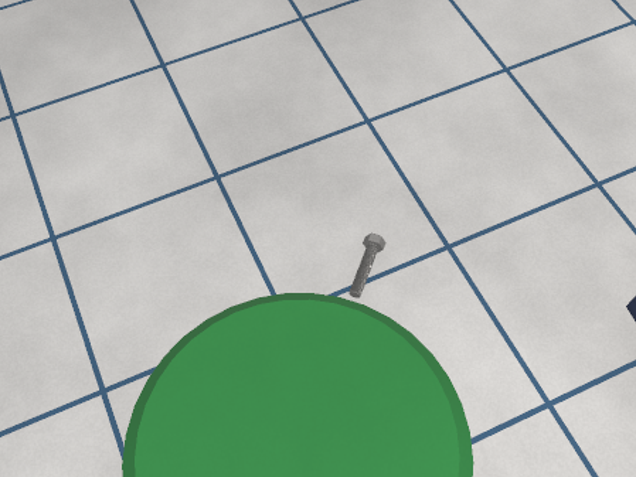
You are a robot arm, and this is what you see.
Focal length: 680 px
camera-to-can near (x=288, y=459) distance - 15.6 centimetres
distance between the can near (x=288, y=459) and the spot at pixel (x=342, y=406) - 1.8 centimetres
the spot at pixel (x=101, y=154) depth - 24.8 centimetres
the spot at pixel (x=506, y=61) z distance from camera - 27.0 centimetres
the spot at pixel (x=58, y=19) / the bolt near (x=366, y=263) distance - 17.0 centimetres
front-most of the bolt near (x=366, y=263), the spot at pixel (x=194, y=30) - The bolt near (x=366, y=263)
